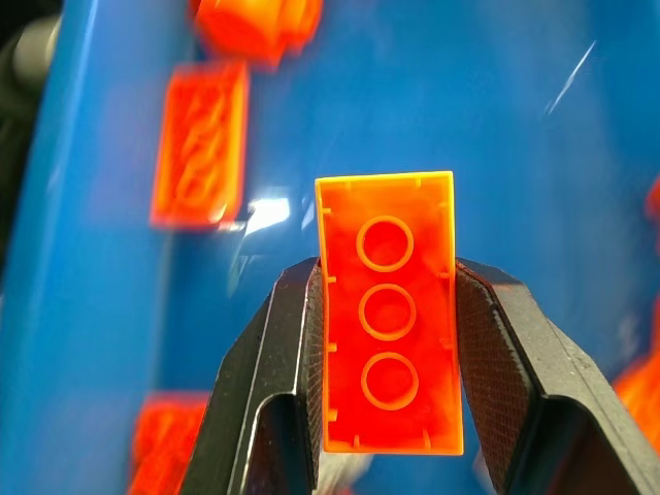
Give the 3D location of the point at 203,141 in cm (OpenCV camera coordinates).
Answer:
(-4.8, -4.2, 16.1)

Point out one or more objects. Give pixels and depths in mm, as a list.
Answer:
- orange brick [391, 315]: 94 mm

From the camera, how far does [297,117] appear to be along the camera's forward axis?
0.181 metres

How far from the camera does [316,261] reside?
97 mm

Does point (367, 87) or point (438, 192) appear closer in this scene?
point (438, 192)

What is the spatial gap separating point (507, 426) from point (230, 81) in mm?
158

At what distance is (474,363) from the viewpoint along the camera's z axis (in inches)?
3.13

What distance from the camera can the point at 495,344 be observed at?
0.227ft

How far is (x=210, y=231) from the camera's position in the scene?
0.165m

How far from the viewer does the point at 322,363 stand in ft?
0.286

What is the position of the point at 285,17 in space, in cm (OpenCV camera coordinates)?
(-1.8, -10.2, 17.9)

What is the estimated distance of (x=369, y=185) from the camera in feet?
0.316

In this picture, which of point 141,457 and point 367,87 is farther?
point 367,87

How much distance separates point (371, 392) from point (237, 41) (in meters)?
0.159

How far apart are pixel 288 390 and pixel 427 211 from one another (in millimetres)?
54

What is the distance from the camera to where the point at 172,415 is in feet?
0.440

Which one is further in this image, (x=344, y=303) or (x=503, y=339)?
(x=344, y=303)
